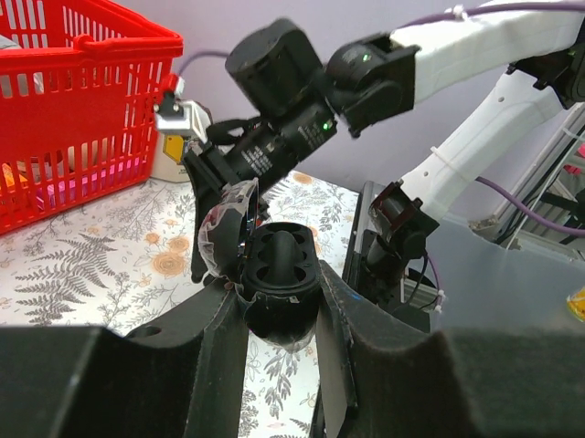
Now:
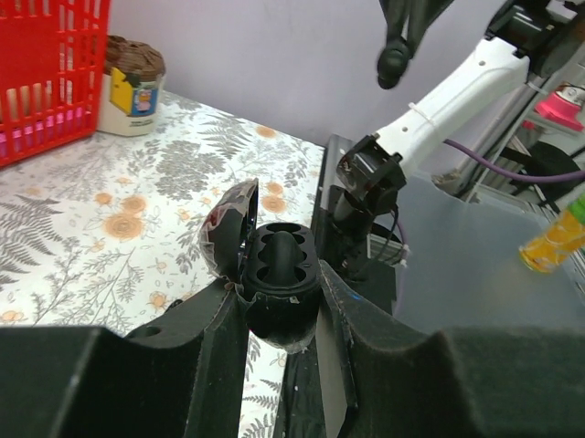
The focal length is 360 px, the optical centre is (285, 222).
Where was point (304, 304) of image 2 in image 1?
on the gripper
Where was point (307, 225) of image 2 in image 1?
[341, 268]
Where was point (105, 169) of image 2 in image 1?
[155, 211]
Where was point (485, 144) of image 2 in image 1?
[524, 189]
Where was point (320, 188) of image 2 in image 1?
[354, 232]
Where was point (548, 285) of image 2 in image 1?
out of view
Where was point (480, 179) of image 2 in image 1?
[520, 225]
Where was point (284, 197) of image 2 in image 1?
[319, 240]
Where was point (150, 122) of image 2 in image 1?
hidden
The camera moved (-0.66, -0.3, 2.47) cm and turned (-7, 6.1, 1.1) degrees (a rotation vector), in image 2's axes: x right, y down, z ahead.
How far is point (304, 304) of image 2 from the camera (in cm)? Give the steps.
Match in image 1: it moves with the camera, so can't triangulate
Depth by eye ≈ 9.4 cm
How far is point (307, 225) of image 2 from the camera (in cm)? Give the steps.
Match in image 1: (341, 268)
Lens distortion: small
Without the rotation = (341, 268) rotated by (7, -6.1, -1.1) degrees = (302, 223)
Parallax in x = 302 - 307 = -5 px, too small to triangulate
Depth by eye ≈ 55.1 cm
